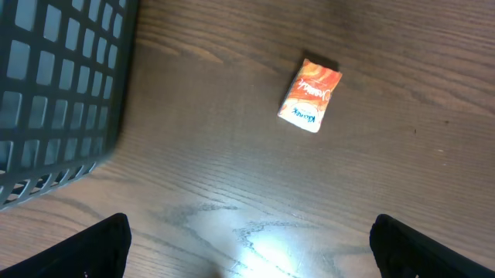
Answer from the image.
Input: Tell me if the orange packet would slide into a 10 centimeters opening without touching the sides. Answer yes or no.
Output: yes
Input: Measure the orange packet for me, longest side. (in cm)
Output: About 7.2 centimeters.
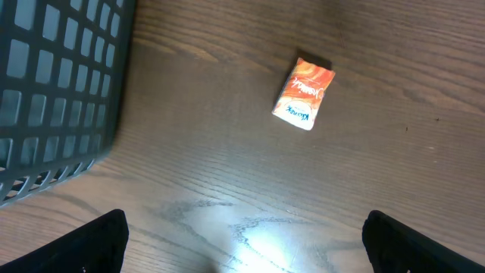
Input: Tell me if the packet would slide into a 2 centimeters opening without touching the sides. Answer yes or no.
Output: no
Input: Measure the packet for me, longest side. (in cm)
Output: About 7.3 centimeters.
